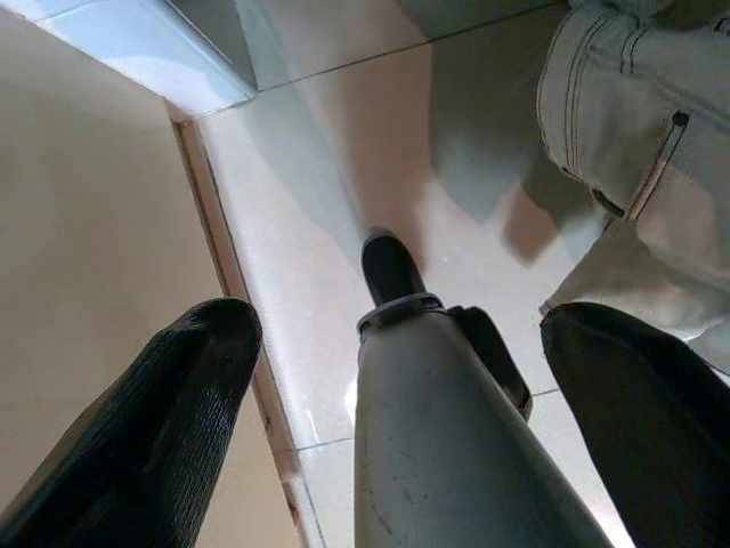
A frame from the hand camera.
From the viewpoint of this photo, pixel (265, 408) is 673 millimeters away.
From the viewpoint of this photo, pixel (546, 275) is 618 millimeters away.
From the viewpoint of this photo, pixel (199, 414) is 72 millimeters away.
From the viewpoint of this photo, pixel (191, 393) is 70 millimeters away.
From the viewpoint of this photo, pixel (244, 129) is 606 millimeters away.
